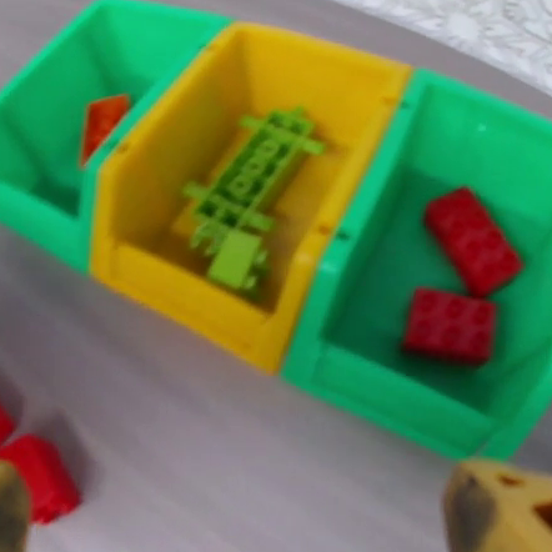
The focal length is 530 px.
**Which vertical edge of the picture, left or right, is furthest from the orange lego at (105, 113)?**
right

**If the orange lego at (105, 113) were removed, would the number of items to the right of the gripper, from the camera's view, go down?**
no

